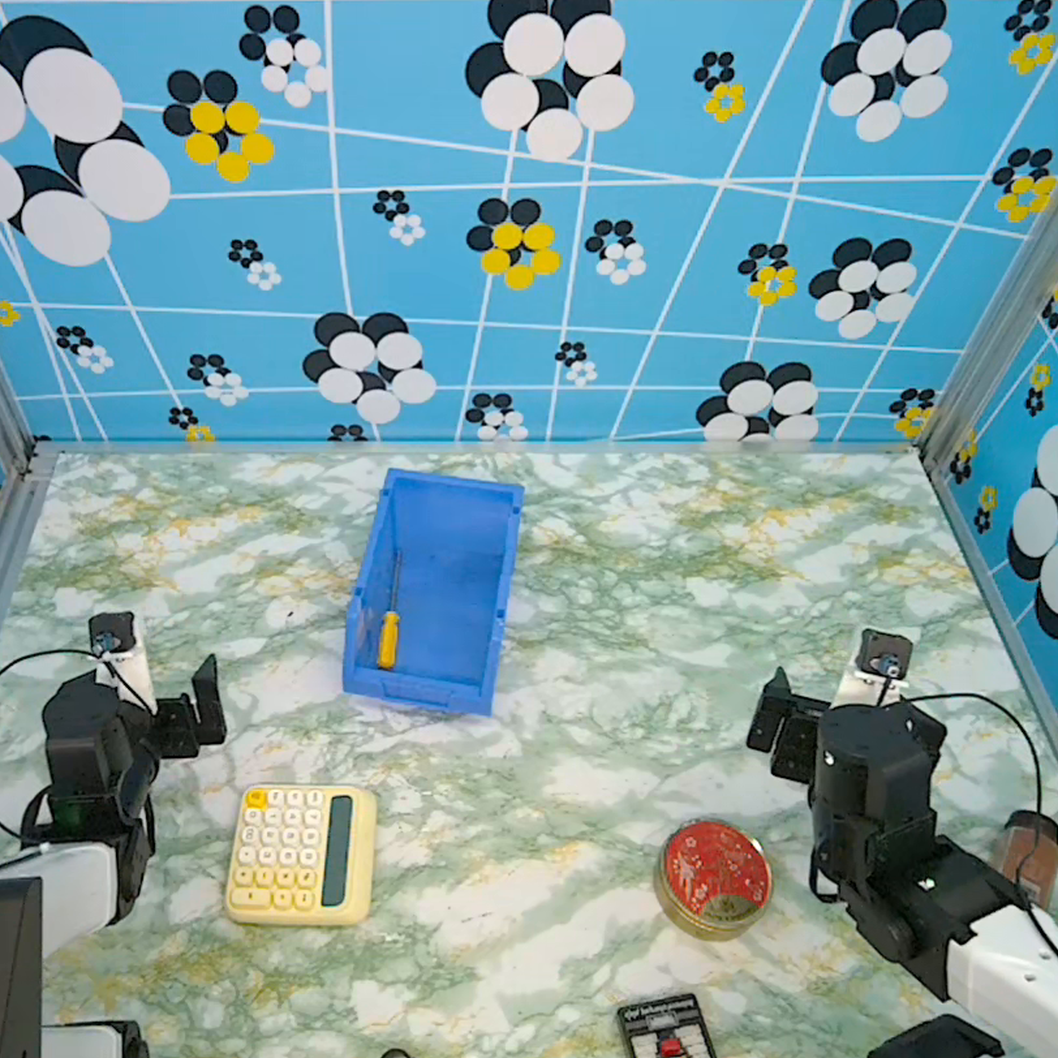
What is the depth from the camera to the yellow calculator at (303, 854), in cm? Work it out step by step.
True size ≈ 13.4 cm
Opposite edges: (229, 854), (377, 854)
Apparent size = 377 - 229 = 148 px
Focal length ≈ 960 px
Depth = focal length * true size / apparent size = 960 * 13.4 / 148 = 86.9 cm
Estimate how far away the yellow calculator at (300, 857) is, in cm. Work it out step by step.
True size ≈ 11.8 cm
Opposite edges: (300, 790), (300, 924)
Apparent size = 924 - 790 = 134 px
Depth = focal length * true size / apparent size = 960 * 11.8 / 134 = 84.5 cm
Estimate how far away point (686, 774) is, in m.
0.943
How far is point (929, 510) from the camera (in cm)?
116.3
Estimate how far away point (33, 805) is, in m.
0.709
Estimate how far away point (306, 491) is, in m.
1.188
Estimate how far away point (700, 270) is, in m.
1.076
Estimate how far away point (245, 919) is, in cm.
85.1
